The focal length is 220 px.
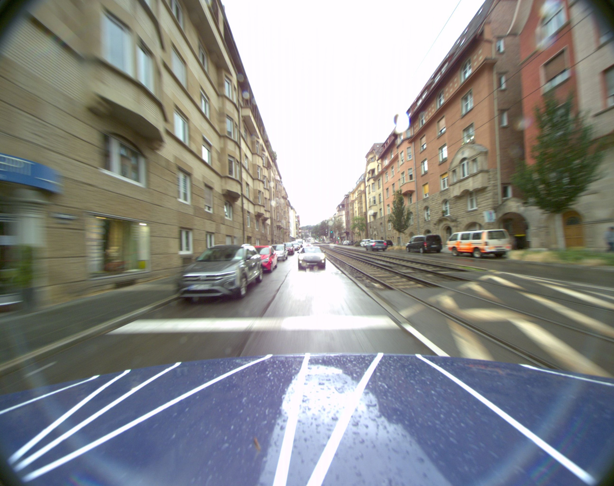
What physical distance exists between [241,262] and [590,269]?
1398cm

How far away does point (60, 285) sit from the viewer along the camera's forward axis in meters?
5.69

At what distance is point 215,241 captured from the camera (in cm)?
1520

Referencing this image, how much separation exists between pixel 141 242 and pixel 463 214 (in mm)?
27229

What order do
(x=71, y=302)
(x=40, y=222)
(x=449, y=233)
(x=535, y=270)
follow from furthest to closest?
1. (x=449, y=233)
2. (x=535, y=270)
3. (x=71, y=302)
4. (x=40, y=222)

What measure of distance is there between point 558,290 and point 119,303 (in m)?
12.1

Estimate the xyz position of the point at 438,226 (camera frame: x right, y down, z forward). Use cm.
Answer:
(1619, -230, 2684)

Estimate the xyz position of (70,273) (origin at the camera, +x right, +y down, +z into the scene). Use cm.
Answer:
(-654, 76, 594)

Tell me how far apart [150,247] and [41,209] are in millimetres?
3920

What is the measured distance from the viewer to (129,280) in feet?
25.8

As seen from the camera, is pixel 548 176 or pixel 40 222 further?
pixel 548 176

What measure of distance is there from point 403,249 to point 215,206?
2301cm

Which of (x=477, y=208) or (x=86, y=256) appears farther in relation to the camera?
(x=477, y=208)

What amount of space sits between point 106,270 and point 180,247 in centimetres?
362

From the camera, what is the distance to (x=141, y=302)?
6.20 m

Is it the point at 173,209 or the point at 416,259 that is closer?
the point at 173,209

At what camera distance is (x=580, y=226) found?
1348 centimetres

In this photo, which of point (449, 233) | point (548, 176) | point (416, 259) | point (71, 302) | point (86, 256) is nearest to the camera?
point (71, 302)

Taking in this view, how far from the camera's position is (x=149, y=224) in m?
8.95

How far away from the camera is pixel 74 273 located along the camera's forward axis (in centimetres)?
602

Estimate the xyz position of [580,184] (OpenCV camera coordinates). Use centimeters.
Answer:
(1314, -292, 1039)

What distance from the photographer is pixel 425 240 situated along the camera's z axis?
70.8 ft

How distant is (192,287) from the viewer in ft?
18.0
